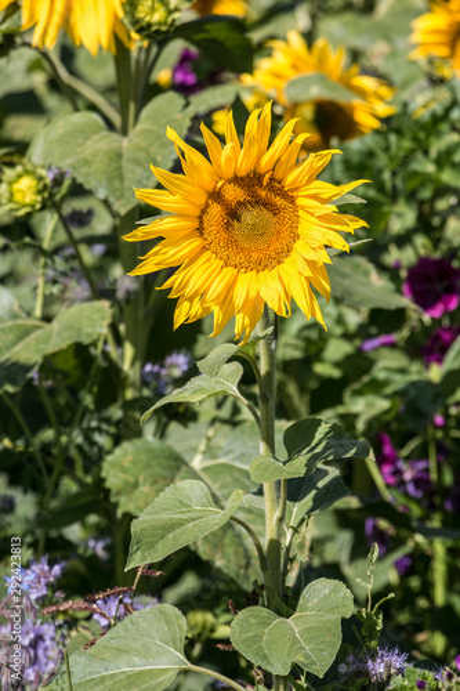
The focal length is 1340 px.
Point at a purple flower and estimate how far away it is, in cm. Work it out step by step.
Location: (373, 666)
Edges: (339, 670), (406, 661)
Size in the image = sqrt((406 - 339)^2 + (670 - 661)^2) = 68 px
Actual size: about 4.4 cm
Depth = focal length * actual size / size in the image = 1340 * 4.4 / 68 = 86.7 cm
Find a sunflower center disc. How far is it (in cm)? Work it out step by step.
Location: (250, 223)
Edges: (206, 203), (294, 243)
Size in the image = sqrt((294 - 206)^2 + (243 - 203)^2) = 97 px
Actual size: about 6.3 cm
Depth = focal length * actual size / size in the image = 1340 * 6.3 / 97 = 87.0 cm
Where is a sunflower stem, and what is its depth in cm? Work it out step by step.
Location: (126, 225)
Edges: (118, 40), (131, 397)
Size in the image = sqrt((131 - 118)^2 + (397 - 40)^2) = 357 px
Actual size: about 30.9 cm
Depth = focal length * actual size / size in the image = 1340 * 30.9 / 357 = 116.0 cm
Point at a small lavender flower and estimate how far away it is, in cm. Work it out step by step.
Location: (118, 607)
Edges: (93, 614), (158, 599)
Size in the image = sqrt((158 - 93)^2 + (614 - 599)^2) = 67 px
Actual size: about 4.7 cm
Depth = focal length * actual size / size in the image = 1340 * 4.7 / 67 = 94.0 cm
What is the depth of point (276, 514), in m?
0.88
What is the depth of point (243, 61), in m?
1.19
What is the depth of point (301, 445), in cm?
85.9
